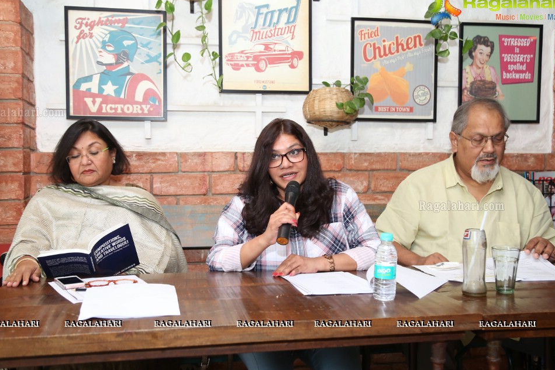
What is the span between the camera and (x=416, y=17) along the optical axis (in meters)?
2.62

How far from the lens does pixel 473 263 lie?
1280 mm

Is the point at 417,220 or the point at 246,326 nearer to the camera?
the point at 246,326

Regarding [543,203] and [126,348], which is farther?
[543,203]

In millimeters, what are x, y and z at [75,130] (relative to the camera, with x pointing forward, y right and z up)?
(2004, -874, 237)

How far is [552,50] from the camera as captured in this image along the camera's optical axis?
274cm

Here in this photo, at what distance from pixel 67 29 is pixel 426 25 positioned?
6.23 feet

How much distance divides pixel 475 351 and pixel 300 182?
63.6 inches

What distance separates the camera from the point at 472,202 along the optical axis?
202 centimetres

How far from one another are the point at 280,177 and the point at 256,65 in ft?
3.00

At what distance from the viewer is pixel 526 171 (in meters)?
2.67

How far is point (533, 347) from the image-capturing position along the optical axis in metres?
1.72

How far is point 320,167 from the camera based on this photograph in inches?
73.6

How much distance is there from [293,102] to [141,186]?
92 cm

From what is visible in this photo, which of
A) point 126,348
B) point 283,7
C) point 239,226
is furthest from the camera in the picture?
point 283,7

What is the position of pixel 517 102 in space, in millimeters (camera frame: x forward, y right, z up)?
(2691, 1377, 471)

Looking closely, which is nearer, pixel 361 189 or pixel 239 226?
pixel 239 226

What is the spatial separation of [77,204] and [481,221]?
171 cm

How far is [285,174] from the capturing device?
5.85ft

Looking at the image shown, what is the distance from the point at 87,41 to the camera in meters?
2.33

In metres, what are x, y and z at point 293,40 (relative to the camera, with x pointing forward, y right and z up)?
(2.49, 0.09, 0.77)

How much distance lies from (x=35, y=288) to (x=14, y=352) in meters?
0.48

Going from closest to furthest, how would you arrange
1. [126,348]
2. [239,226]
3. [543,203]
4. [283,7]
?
[126,348]
[239,226]
[543,203]
[283,7]
